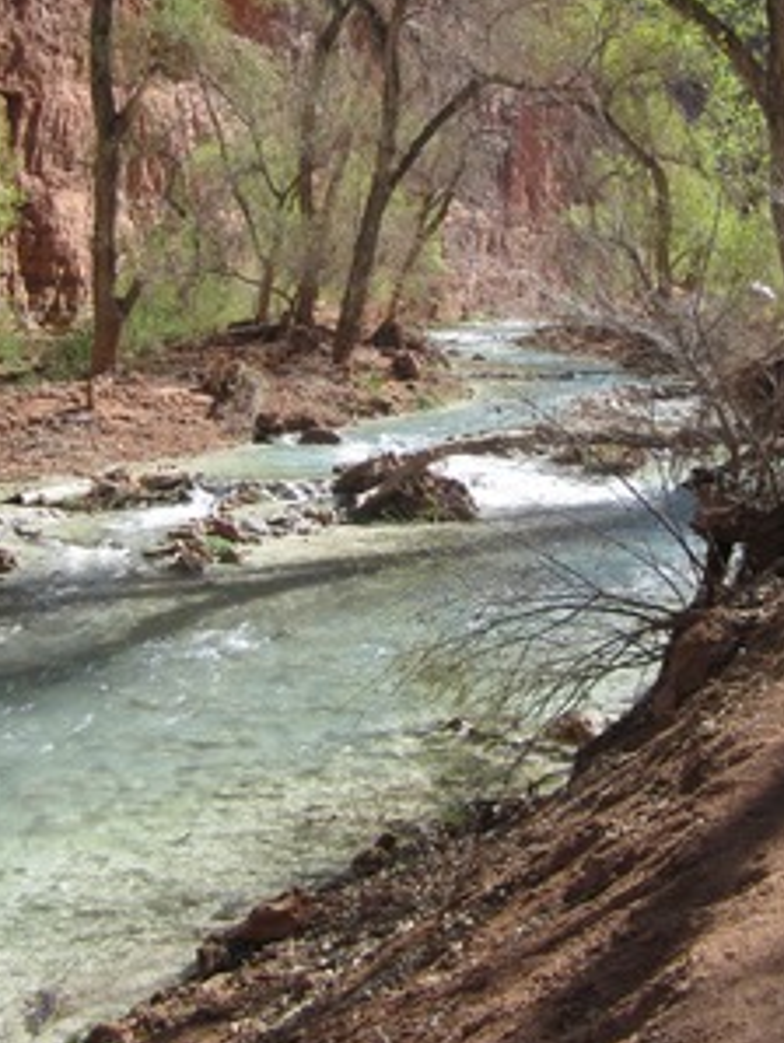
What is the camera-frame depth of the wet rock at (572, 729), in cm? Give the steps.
Opposite edges: (543, 728), (602, 728)
Actual size parallel to the image plane ~ 25.6 cm
Apparent size = 602 - 543 = 59 px
Focal length ~ 1460 px
Depth = focal length * actual size / apparent size = 1460 * 25.6 / 59 = 633.5 cm
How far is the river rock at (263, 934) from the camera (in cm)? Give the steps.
Opposite edges: (194, 964), (316, 901)
Actual size parallel to the image plane ~ 42.2 cm
Apparent size = sqrt((316 - 194)**2 + (964 - 901)**2) = 137 px
Depth = focal length * actual size / apparent size = 1460 * 42.2 / 137 = 449.7 cm
